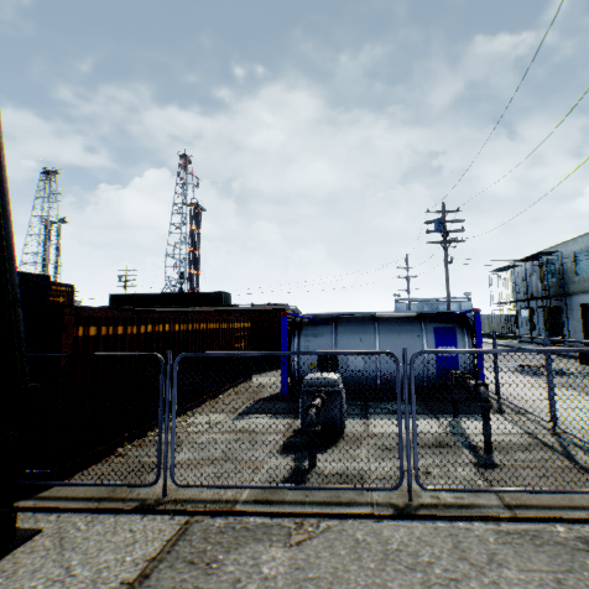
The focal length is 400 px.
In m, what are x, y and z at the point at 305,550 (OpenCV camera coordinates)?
(0.13, 2.39, 3.90)

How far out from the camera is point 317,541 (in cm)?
403

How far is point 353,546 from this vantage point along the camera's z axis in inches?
154

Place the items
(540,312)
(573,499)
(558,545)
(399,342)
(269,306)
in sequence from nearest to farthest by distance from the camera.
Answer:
(558,545) < (573,499) < (399,342) < (269,306) < (540,312)

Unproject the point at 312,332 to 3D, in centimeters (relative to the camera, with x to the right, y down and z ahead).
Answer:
(71, 129, 1417)

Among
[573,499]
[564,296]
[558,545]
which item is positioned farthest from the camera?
[564,296]

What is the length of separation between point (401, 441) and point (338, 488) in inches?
46.3

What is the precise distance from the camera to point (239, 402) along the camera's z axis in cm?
1378

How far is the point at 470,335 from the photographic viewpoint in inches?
519

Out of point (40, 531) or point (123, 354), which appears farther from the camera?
point (123, 354)

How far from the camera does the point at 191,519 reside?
4646 mm

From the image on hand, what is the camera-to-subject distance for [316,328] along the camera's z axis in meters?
14.2

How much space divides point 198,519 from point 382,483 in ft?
9.07

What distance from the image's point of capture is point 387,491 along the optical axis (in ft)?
20.5

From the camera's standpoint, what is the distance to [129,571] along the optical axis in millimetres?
3756

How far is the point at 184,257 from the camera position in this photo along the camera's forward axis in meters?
78.0

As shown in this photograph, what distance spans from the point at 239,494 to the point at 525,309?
46.0 metres

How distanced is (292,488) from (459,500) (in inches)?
97.5

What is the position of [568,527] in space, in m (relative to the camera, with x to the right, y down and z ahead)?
(2.82, 2.38, 3.97)

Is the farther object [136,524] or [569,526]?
[136,524]

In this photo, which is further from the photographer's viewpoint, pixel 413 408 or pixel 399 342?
pixel 399 342

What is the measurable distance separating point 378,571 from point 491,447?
5.55m

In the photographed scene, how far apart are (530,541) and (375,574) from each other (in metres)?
1.62
